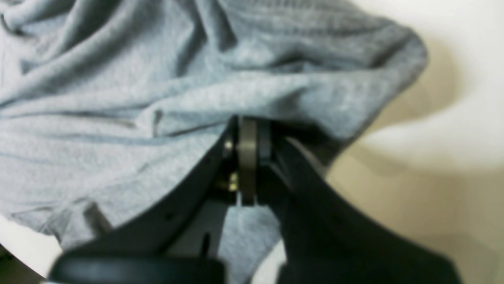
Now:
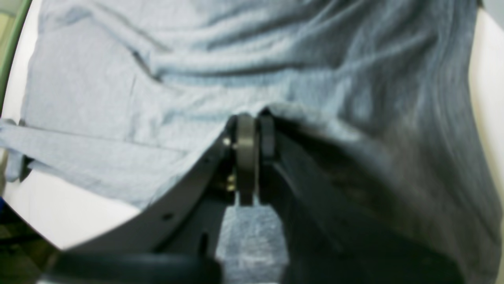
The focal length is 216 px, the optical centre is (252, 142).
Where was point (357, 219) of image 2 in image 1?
on the gripper
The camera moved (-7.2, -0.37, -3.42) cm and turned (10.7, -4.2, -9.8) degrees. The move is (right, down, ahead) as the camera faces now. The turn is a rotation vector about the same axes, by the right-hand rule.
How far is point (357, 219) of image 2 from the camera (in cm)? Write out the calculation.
In image 1: it moves with the camera, so can't triangulate
Estimated depth ~ 5.6 cm
